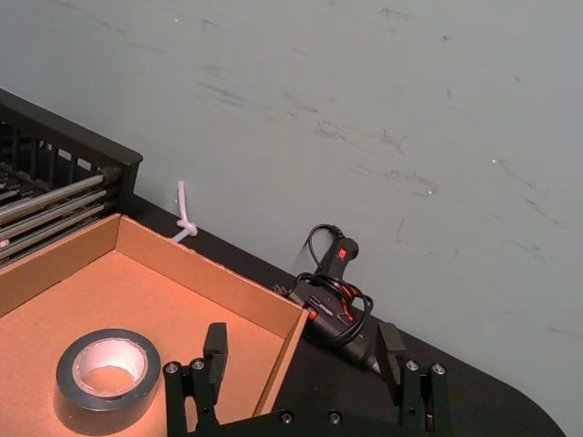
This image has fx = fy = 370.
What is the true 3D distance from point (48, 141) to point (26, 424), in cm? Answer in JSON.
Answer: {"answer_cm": 25.1}
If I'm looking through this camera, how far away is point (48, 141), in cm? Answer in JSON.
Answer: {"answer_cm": 35.0}
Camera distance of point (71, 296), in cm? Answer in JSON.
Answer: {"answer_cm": 29.4}
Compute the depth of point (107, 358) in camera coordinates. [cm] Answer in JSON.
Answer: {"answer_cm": 24.9}
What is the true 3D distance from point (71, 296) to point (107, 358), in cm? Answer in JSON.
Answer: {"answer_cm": 7.6}
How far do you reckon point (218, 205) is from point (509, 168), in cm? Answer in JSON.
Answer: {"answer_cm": 30.9}
